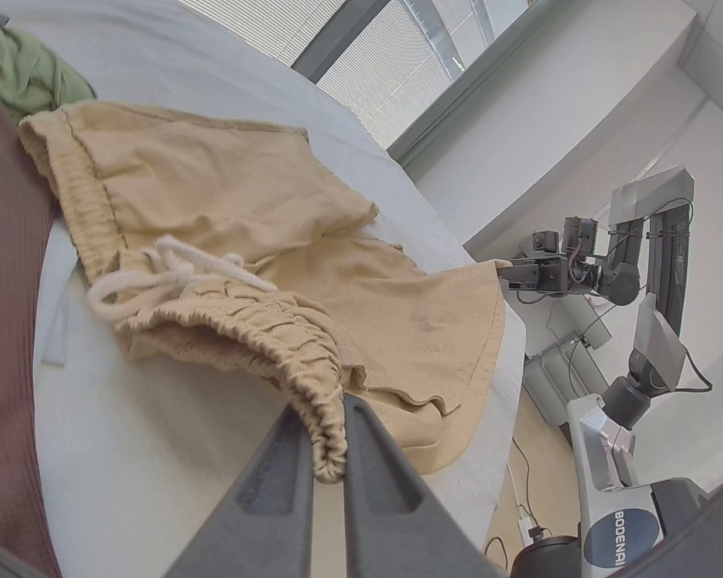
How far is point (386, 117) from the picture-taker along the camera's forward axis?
1798 mm

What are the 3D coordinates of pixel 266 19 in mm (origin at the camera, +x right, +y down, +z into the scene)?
(-385, -1159, 949)

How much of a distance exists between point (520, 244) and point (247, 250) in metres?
2.64

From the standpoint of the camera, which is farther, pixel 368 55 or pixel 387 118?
pixel 387 118

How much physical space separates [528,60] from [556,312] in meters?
2.04

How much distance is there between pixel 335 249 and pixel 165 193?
207 millimetres

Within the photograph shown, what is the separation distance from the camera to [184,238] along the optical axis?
17.6 centimetres

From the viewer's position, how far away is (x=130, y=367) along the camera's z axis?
0.424 ft

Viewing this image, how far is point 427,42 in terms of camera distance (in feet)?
4.64

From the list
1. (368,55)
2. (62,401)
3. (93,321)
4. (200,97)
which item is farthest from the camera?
(368,55)

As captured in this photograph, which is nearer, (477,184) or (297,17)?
(297,17)

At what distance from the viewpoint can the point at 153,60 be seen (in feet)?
0.94

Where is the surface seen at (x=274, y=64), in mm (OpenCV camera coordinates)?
(-300, -812, 882)

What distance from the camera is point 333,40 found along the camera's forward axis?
1.14 meters

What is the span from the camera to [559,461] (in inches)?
75.94

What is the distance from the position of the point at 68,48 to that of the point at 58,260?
0.29 meters

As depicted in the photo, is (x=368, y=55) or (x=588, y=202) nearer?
(x=368, y=55)

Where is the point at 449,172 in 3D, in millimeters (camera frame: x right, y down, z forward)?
(650, -812, 2045)

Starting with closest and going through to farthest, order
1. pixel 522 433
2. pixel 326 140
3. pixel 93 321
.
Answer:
pixel 93 321
pixel 326 140
pixel 522 433

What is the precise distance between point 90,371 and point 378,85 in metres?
1.89

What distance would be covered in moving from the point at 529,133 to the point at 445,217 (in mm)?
834

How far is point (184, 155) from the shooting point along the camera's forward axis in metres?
0.22

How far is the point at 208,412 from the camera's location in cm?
15.1
